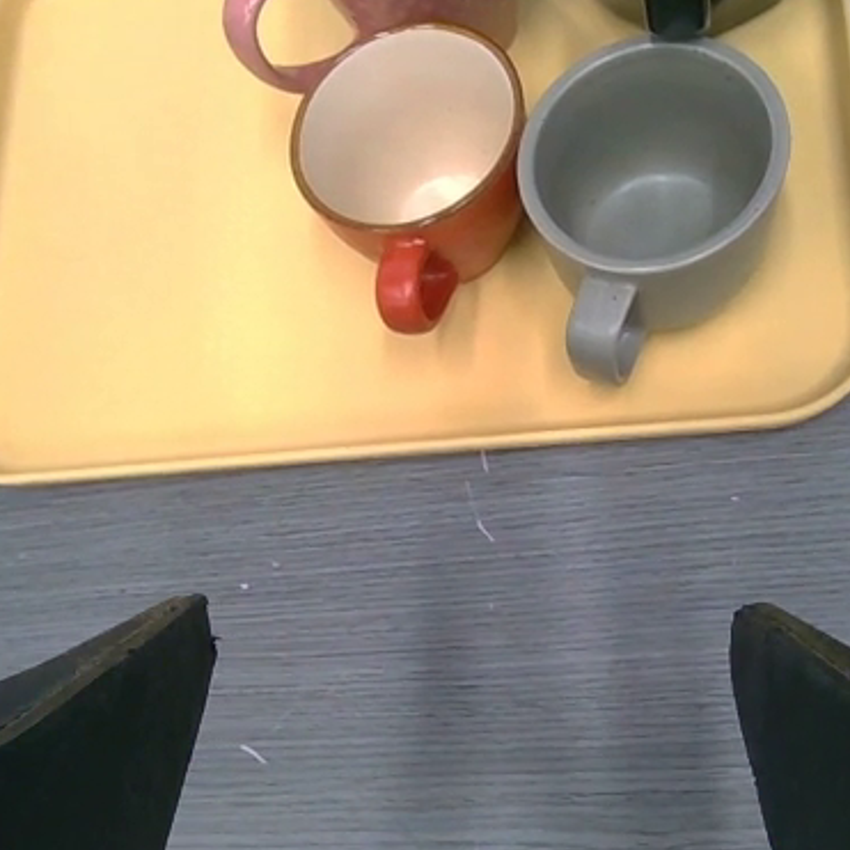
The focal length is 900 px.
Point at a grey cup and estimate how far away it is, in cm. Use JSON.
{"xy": [658, 147], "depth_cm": 25.6}
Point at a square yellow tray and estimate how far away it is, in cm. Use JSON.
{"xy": [159, 317], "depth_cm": 30.7}
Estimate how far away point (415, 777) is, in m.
0.254
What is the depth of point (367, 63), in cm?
24.9
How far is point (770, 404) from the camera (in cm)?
25.2
